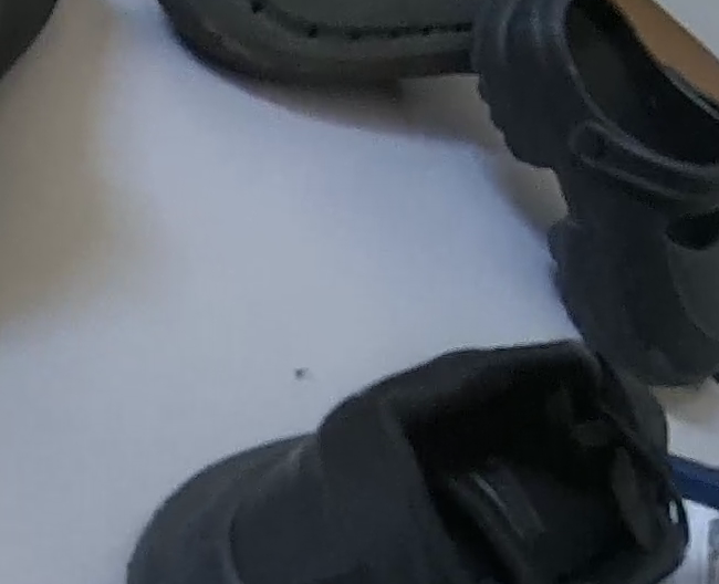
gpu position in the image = not in this picture
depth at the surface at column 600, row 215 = 44.6 centimetres
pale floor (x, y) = column 19, row 400
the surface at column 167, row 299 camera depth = 31.6 centimetres
